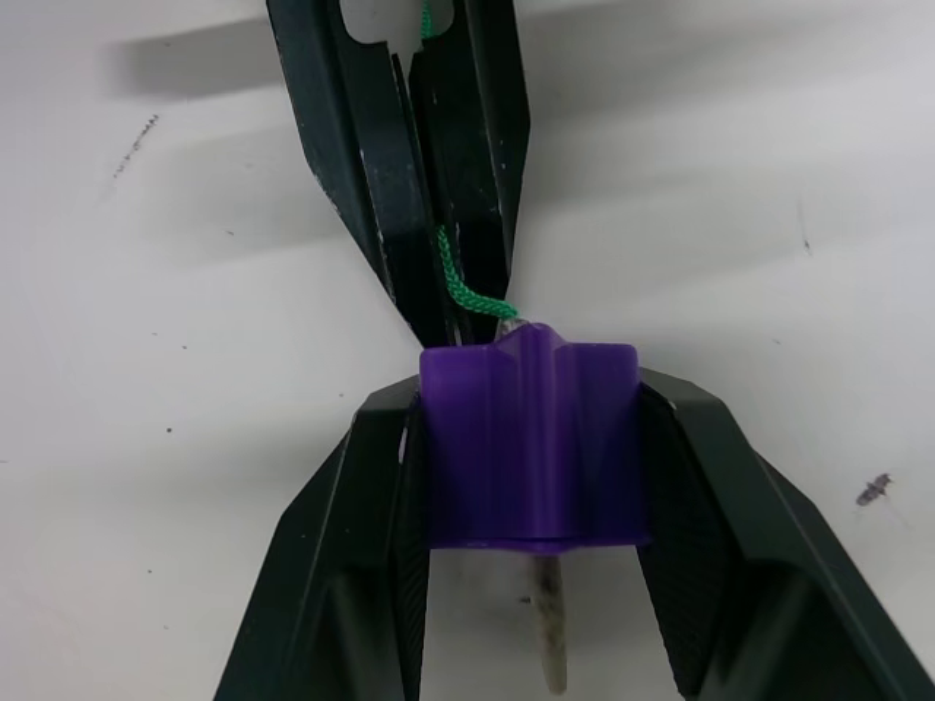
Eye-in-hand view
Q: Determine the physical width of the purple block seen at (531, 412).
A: Somewhere near 2.9 cm.
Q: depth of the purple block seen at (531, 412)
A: Roughly 7.6 cm from the viewpoint.
